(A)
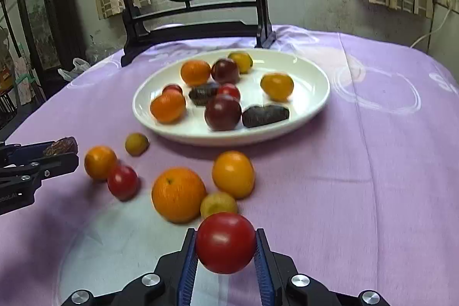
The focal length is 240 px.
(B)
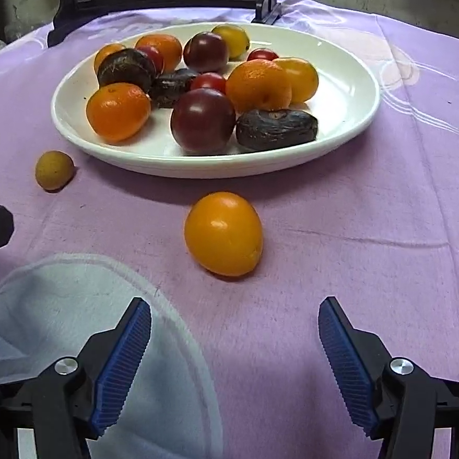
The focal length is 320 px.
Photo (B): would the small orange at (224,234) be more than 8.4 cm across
nope

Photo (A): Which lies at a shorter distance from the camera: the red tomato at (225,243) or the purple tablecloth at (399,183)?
Pretty sure it's the red tomato.

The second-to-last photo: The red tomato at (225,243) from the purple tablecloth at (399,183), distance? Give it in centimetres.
The distance is about 18.5 cm.

